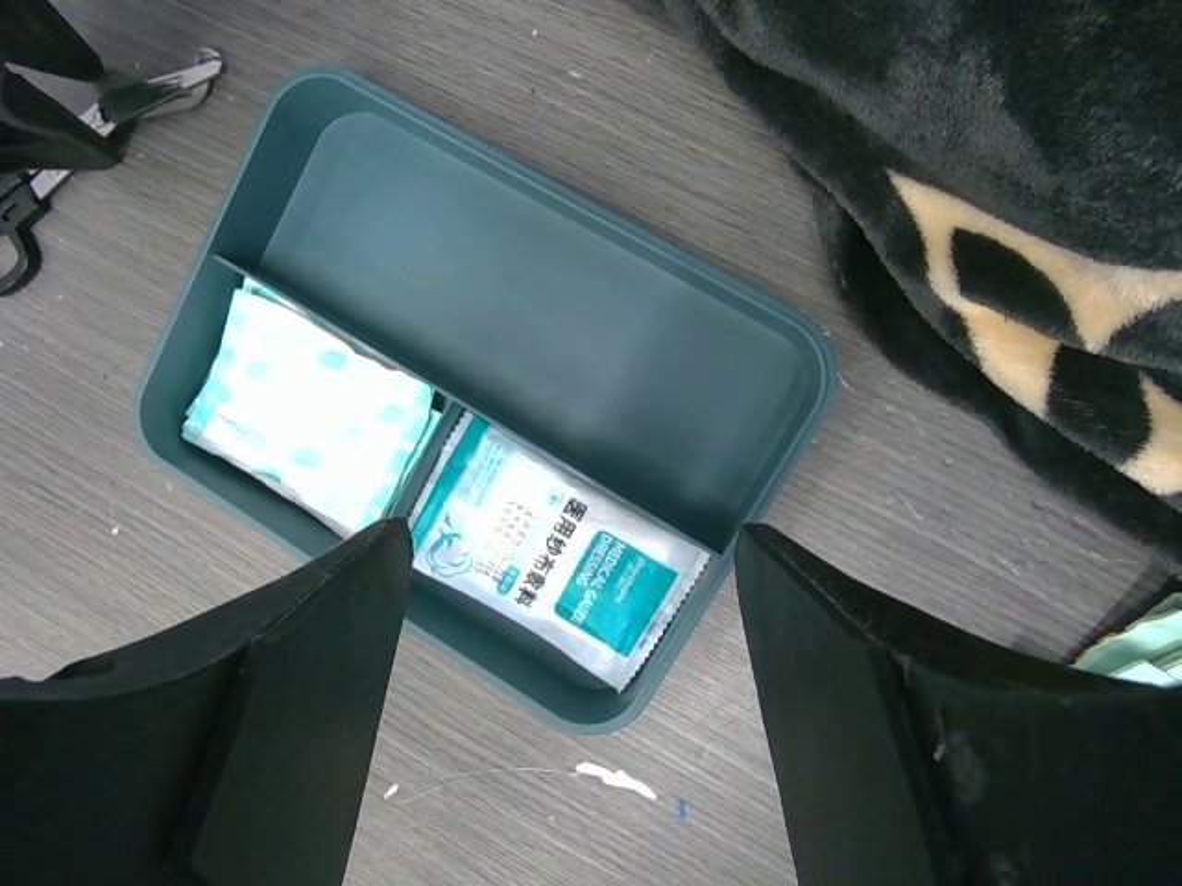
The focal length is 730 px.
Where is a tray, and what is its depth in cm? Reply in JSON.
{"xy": [638, 364], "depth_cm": 25.8}
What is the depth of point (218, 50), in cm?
28.0
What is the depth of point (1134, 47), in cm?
12.7
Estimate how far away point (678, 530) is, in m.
0.24
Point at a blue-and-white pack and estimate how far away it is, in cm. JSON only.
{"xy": [556, 554], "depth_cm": 25.7}
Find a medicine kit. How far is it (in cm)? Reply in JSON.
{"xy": [580, 401], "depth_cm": 26.2}
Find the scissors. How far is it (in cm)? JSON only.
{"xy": [170, 93], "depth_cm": 28.1}
